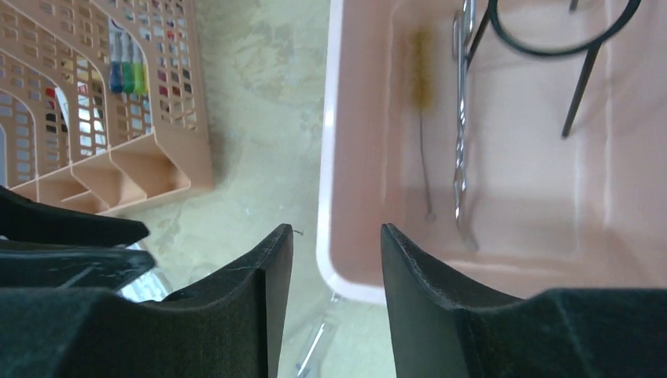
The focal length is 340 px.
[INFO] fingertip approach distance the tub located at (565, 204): 10.1 cm.
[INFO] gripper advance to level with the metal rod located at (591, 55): 11.7 cm.
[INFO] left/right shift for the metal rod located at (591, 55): 15.9 cm to the right.
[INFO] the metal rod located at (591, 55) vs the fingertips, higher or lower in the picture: Higher.
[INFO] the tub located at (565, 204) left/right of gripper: Right.
